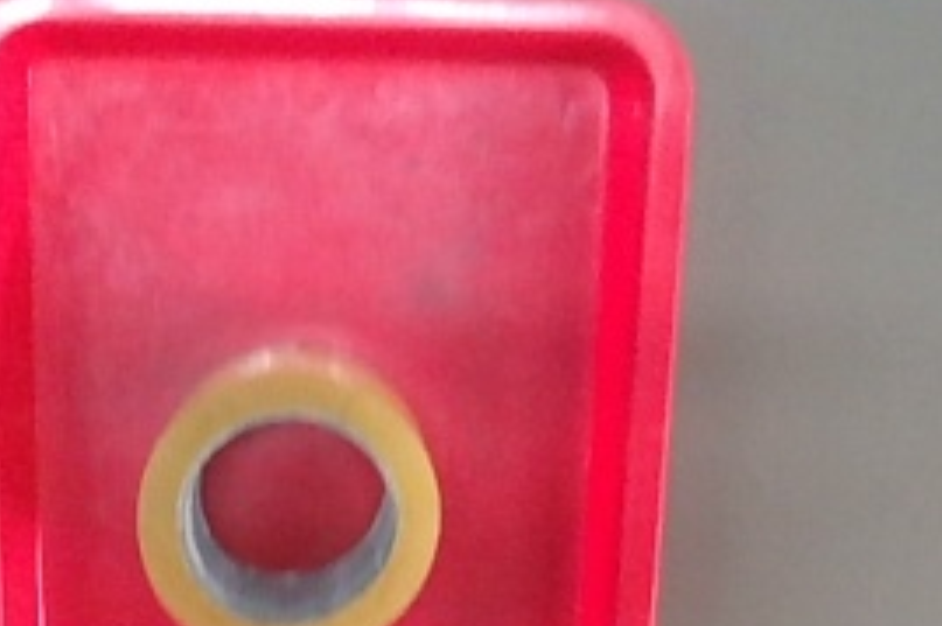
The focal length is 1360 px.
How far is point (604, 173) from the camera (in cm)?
51.0
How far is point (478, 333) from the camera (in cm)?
52.4
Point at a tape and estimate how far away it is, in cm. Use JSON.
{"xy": [285, 382], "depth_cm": 48.2}
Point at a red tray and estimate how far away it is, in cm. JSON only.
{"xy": [68, 260], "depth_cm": 51.9}
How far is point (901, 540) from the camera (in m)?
0.541
